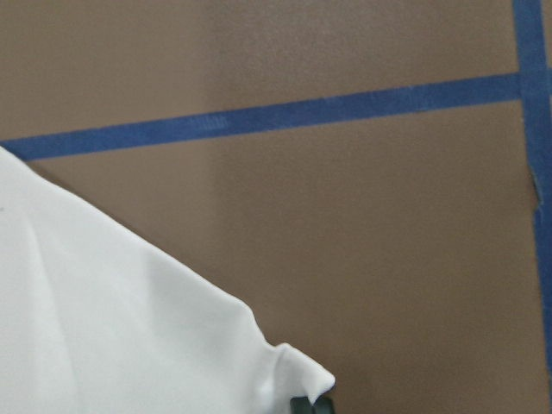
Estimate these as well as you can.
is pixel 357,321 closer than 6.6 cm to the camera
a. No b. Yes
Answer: a
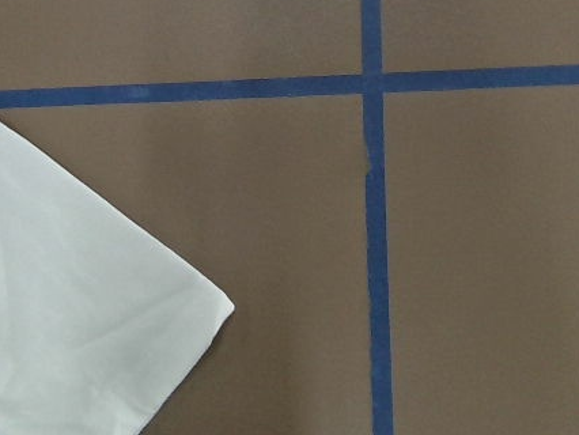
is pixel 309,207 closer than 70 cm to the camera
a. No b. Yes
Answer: b
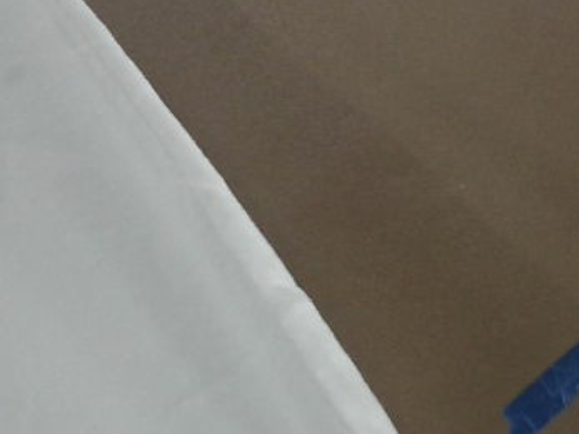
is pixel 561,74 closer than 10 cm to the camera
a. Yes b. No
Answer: b
